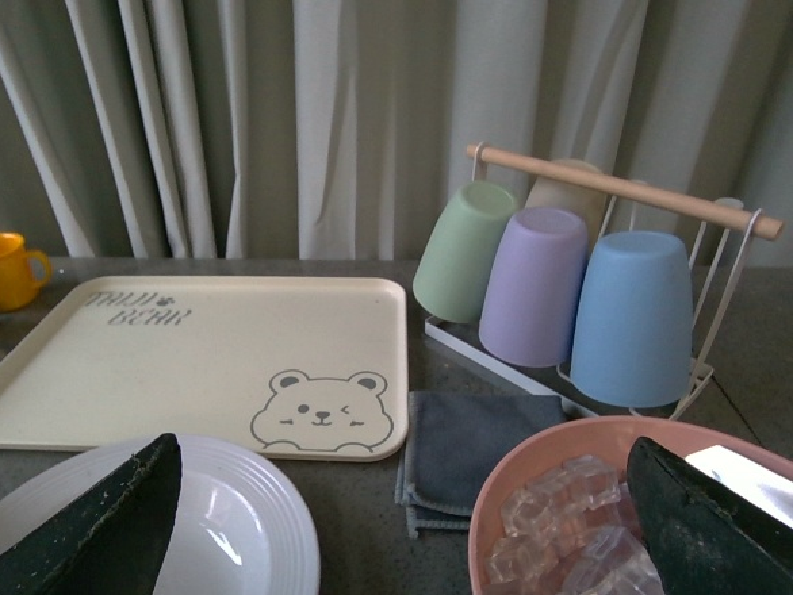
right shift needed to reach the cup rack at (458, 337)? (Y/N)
Y.
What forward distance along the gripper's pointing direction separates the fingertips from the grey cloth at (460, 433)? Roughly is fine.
Roughly 24 cm.
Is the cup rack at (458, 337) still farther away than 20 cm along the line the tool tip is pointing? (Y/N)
Y.
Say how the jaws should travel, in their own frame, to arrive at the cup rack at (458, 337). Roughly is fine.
Right: 8 cm; down: 20 cm; forward: 37 cm.
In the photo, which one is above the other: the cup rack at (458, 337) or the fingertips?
The cup rack at (458, 337).
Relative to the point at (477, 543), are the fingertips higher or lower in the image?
Higher.
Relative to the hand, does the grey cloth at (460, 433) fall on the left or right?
Right.
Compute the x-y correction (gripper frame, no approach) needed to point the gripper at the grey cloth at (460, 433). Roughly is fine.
Right: 7 cm; down: 20 cm.
